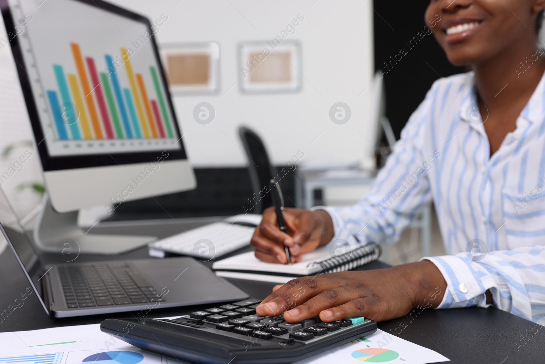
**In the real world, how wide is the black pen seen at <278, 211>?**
1.0 cm

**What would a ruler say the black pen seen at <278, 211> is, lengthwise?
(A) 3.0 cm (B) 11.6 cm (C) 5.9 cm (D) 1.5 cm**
B

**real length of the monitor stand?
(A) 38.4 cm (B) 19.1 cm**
B

